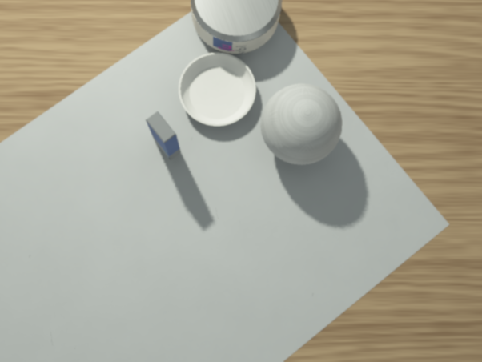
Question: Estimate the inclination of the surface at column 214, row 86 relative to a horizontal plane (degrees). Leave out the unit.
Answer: 0

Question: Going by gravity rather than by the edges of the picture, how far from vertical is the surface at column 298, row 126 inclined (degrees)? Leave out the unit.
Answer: 67

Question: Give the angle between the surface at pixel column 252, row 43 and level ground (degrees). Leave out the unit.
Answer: 90

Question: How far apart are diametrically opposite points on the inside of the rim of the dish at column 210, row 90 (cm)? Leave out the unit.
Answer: 6.8

